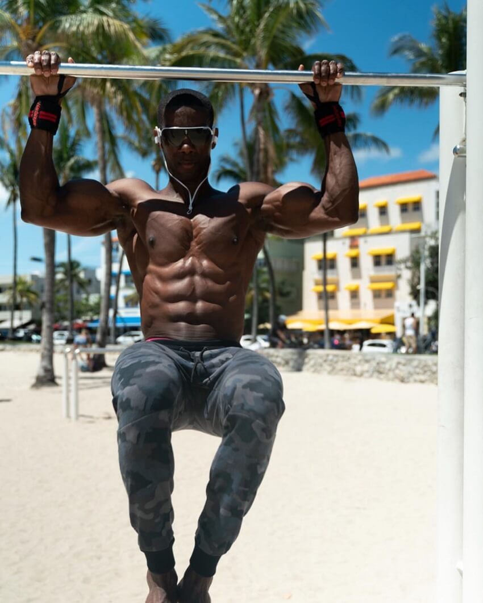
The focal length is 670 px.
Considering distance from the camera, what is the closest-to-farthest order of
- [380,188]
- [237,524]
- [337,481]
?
[237,524] → [337,481] → [380,188]

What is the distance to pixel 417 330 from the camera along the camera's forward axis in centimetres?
2800

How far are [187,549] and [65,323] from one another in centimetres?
6790

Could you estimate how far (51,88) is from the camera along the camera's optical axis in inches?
102

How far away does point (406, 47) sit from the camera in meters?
23.3

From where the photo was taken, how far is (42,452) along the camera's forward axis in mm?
9000

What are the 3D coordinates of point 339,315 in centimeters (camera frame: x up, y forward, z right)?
(-100, 4609, 677)

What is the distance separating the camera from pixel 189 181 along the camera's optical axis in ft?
8.91

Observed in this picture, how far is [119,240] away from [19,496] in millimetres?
4930

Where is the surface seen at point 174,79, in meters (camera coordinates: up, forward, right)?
(0.91, 2.73, -0.27)

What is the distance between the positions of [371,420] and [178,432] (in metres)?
3.42

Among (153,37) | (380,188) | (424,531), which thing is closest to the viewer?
(424,531)

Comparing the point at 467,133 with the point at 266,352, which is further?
the point at 266,352

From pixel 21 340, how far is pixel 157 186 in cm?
2607

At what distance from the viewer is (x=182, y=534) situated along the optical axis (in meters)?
5.72

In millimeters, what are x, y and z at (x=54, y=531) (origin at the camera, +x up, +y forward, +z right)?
(-1982, 5758, -1615)

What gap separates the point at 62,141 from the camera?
17797 mm

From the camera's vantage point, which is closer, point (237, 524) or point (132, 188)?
point (237, 524)

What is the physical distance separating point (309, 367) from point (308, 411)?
6.95m

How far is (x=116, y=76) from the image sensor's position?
105 inches

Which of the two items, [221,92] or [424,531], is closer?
[424,531]

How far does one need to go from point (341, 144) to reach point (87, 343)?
64.8 feet

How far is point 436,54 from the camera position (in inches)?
888
